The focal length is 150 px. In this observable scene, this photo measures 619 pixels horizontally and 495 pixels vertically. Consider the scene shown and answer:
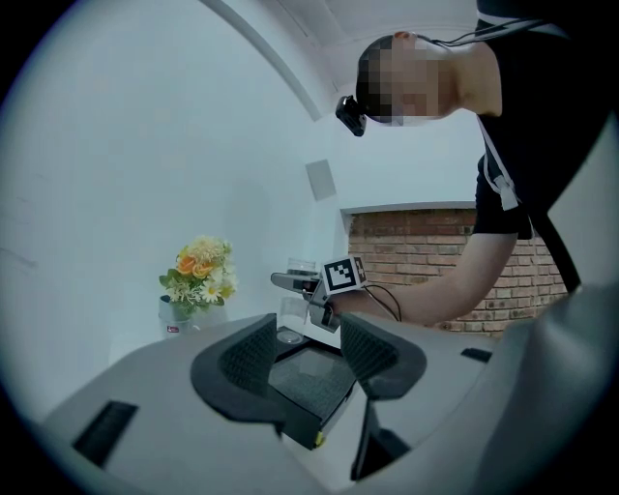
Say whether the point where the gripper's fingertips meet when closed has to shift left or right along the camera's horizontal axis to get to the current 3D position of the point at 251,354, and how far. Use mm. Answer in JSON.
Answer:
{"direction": "left", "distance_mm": 42}

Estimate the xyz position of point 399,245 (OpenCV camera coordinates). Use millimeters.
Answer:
(534, -5, 781)

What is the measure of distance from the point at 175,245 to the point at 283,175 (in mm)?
544

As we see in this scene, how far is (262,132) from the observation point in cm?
53.2

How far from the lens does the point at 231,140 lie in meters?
0.422

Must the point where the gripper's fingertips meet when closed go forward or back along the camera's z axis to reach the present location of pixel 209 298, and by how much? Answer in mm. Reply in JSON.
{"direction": "forward", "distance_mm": 76}

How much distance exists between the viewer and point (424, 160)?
643 millimetres

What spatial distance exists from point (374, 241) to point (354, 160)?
1.790ft

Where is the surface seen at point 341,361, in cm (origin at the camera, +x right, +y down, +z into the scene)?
(7.4, 26.3, 27.8)

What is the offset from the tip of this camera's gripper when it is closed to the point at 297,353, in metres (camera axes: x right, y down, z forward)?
(-0.036, 0.202, 0.190)

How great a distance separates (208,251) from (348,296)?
10.84 inches

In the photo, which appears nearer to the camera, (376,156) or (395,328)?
(395,328)

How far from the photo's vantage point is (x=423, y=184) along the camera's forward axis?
63.6 cm

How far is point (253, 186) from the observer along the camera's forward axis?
0.526 metres

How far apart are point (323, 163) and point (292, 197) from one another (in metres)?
0.272

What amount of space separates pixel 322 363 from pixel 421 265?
0.744 meters

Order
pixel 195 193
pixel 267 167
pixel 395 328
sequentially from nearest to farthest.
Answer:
pixel 395 328
pixel 195 193
pixel 267 167

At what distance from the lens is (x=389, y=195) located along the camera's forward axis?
0.722 meters

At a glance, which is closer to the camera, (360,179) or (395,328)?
(395,328)

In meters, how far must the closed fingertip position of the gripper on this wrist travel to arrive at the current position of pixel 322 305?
0.175

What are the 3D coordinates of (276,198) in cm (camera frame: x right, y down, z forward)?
(-14.9, -21.3, 62.9)

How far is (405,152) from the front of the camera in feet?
2.307

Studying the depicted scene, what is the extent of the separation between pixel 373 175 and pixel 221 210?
82.2 cm

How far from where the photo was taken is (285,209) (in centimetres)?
68.5

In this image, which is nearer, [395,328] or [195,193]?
[395,328]

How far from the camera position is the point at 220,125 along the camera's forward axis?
37.3 centimetres

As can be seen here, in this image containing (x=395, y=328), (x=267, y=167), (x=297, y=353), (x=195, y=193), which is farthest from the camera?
(x=267, y=167)
